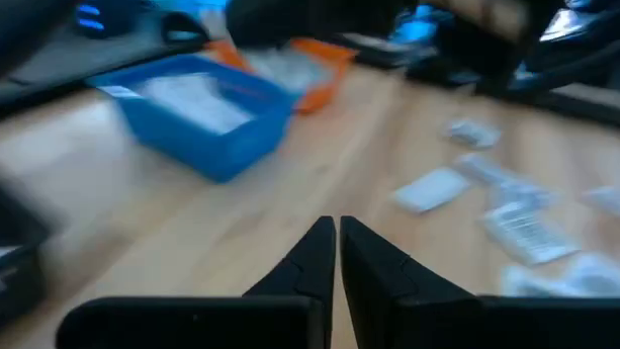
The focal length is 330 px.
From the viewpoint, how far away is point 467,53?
0.15 m

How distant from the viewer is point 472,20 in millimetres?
143

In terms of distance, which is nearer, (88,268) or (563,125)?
(88,268)

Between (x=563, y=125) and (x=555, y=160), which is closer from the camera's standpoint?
(x=555, y=160)

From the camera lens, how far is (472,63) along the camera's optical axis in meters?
0.15

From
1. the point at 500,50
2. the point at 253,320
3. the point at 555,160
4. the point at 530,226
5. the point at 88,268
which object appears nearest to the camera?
the point at 253,320

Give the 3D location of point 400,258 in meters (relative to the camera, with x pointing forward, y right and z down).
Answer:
(0.074, 0.020, 0.019)

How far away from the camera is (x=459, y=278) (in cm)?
23.4

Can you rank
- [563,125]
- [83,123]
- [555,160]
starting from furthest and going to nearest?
[563,125]
[555,160]
[83,123]

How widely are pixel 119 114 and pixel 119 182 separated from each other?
7.2 cm

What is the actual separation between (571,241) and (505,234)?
0.196 feet

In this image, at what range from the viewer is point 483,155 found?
1.240 feet

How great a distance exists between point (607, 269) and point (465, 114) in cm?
26.6

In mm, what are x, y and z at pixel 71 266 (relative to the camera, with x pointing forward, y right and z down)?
(207, -153, 59)

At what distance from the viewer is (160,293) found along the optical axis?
0.655 ft

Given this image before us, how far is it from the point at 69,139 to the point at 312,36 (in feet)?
0.92

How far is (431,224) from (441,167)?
9.4 centimetres

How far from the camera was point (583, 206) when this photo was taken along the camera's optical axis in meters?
0.32

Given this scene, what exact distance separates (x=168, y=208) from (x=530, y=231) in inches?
11.86

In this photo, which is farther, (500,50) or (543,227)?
(543,227)

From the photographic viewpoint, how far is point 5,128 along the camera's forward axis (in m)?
0.32

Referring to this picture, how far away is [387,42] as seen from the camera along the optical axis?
24.50 inches

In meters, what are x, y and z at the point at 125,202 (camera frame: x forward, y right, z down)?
(0.257, -0.146, 0.022)
